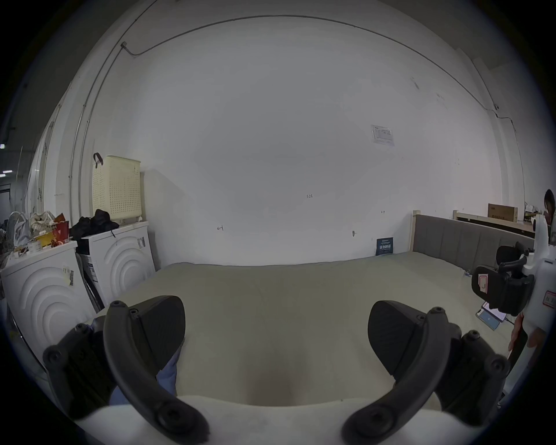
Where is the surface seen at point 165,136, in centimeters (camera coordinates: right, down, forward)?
(-92.2, -71.3, 101.0)

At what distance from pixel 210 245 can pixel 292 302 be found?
76.1 cm

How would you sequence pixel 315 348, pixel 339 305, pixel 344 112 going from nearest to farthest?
pixel 315 348, pixel 339 305, pixel 344 112

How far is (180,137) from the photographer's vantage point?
1018mm

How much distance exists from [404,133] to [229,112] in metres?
1.480

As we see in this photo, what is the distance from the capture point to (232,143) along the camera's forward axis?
1040 millimetres

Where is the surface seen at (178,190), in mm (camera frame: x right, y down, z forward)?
(-759, -249, 1082)

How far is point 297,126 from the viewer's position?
3.376 feet

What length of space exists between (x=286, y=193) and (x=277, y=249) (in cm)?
38.7

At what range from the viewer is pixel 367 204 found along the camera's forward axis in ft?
3.668

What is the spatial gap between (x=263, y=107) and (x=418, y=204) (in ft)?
4.981

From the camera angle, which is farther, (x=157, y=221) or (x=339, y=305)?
(x=157, y=221)

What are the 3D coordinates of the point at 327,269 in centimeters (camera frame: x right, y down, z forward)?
(31.2, 29.0, 98.2)

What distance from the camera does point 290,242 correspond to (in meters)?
1.141

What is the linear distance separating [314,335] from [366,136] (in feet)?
4.353

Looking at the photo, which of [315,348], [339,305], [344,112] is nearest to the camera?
[315,348]

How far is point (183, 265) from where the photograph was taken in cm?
106.9

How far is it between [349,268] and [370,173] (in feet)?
2.361

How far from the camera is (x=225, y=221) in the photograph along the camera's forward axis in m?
1.119

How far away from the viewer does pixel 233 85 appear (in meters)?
0.958

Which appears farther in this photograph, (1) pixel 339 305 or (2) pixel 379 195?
(2) pixel 379 195

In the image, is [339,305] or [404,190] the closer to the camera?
[339,305]

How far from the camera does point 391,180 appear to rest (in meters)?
1.093
